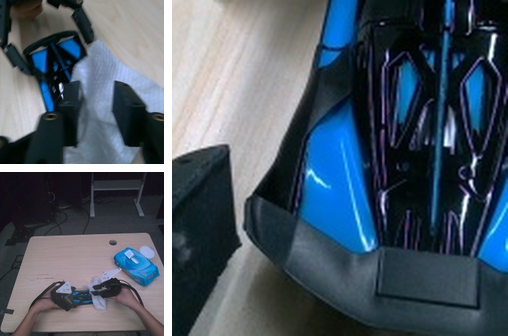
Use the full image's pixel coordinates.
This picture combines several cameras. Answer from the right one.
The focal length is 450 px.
Compute the depth difference, the point at column 257, row 163 minus the point at column 175, row 165.

4.2cm

So how far away from us is the car at column 447, row 130 in this picture?

9.0cm

Camera distance of the point at column 212, row 248?

8.6cm

how far away is the point at column 344, row 7 from the camera in this shot

10.3cm

Estimate, in the real 3D scene, the distance from the point at column 344, row 7 to the point at column 212, row 248.

6.1cm

